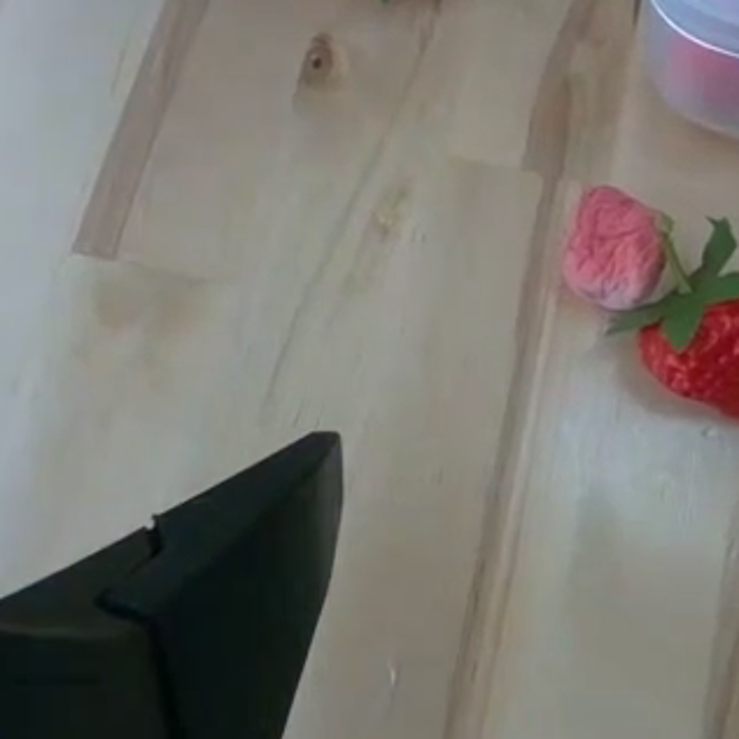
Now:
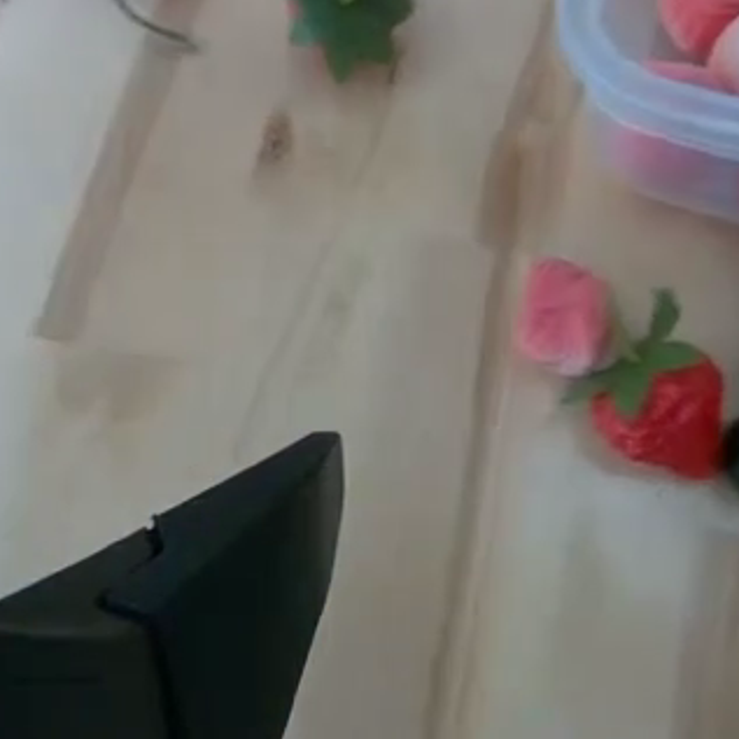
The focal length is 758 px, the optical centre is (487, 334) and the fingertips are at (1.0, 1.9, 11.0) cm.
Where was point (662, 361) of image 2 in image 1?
[715, 293]
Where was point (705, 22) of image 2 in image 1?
out of view
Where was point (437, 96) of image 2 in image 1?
[487, 14]
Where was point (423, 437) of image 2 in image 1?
[463, 367]
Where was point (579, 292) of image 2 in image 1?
[629, 222]
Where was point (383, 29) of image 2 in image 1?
out of view
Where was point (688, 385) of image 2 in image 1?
out of view
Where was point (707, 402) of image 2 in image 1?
out of view
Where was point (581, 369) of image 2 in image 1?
[629, 302]
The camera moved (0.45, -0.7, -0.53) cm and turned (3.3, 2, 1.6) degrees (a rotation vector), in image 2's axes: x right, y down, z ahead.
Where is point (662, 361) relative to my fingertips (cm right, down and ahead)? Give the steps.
Match in image 1: (715, 293)
Lens distortion: small
Corrected for the turn = (715, 293) rotated by (-3.3, -2, -1.6) degrees = (685, 331)
Parallax in y = 331 - 361 = -30 px
Pixels from centre = 331 - 334 = -3 px
Depth = (focal length * move down - pixels from centre * move ahead) / parallax = (758 * (-0.7) - (-3) * (-0.53)) / (-30) = (-530.6 - 1.59) / (-30) = -532.19 / (-30) = 17.7 cm
Right of the camera = (x - centre x) * depth / focal length = (662 - 487) * 17.7 / 758 = 4.1 cm
Down from the camera = (y - centre y) * depth / focal length = (361 - 334) * 17.7 / 758 = 0.6 cm
Offset = (right, down, depth) - fingertips = (4.1, 0.6, 17.7) - (1.0, 1.9, 11.0) = (3.1, -1.3, 6.7) cm
Is that point where the fingertips would close? no
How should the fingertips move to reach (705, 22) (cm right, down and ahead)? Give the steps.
Match in image 1: out of view, so can't triangulate
Estimated depth: about 20.5 cm
Right of the camera = (x - centre x) * depth / focal length = (705 - 487) * 20.5 / 758 = 5.9 cm
Down from the camera = (y - centre y) * depth / focal length = (22 - 334) * 20.5 / 758 = -8.4 cm
Offset = (right, down, depth) - fingertips = (5.9, -8.4, 20.5) - (1.0, 1.9, 11.0) = (4.9, -10.3, 9.5) cm
Is that point where the fingertips would close? no
